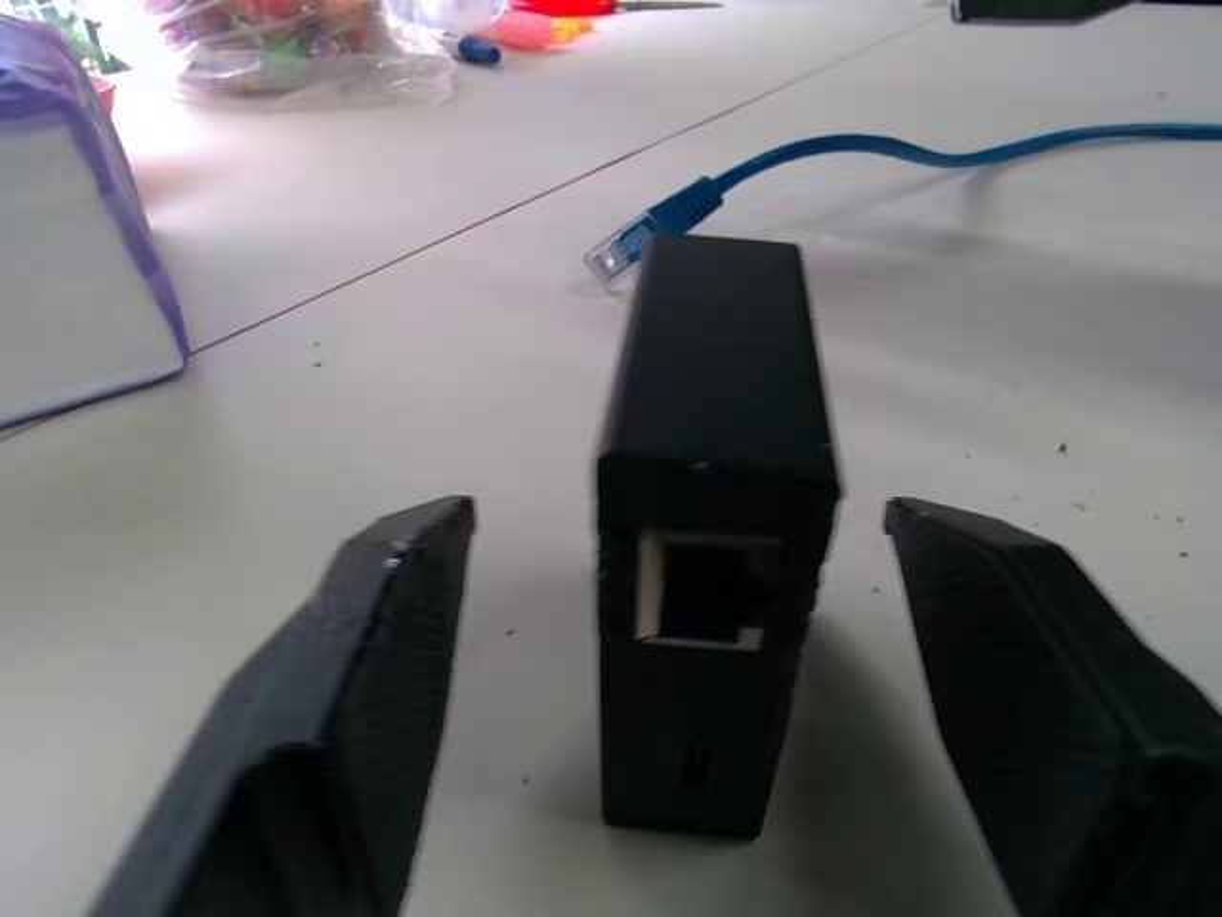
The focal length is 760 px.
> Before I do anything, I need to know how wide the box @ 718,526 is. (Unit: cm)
2.2
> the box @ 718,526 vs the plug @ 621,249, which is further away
plug
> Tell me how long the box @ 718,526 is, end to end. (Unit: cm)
8.2
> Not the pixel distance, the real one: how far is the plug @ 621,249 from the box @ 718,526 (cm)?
14.6
